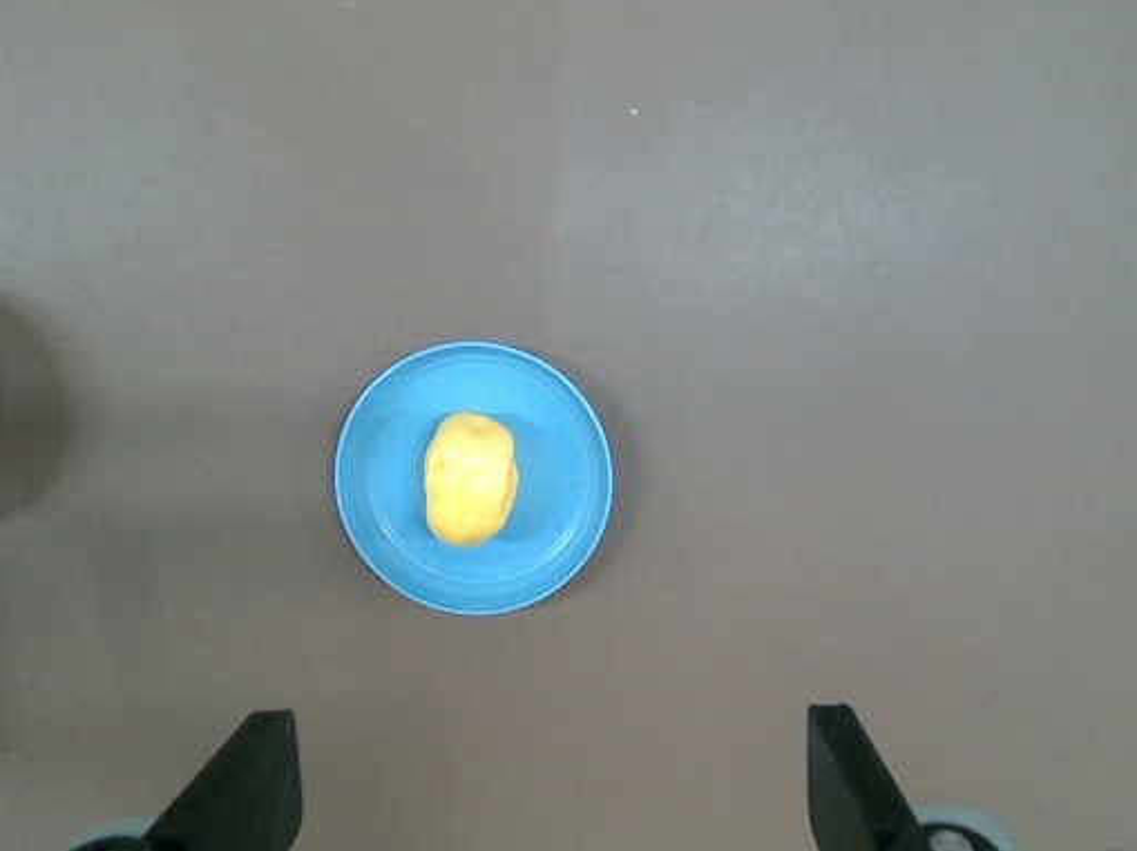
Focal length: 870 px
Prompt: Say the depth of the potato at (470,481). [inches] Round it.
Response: roughly 23 inches

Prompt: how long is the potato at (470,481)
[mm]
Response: roughly 90 millimetres

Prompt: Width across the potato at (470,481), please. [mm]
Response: roughly 63 millimetres

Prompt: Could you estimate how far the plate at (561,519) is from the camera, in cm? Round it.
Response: roughly 64 centimetres

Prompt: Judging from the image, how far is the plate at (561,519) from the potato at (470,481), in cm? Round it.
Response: roughly 9 centimetres

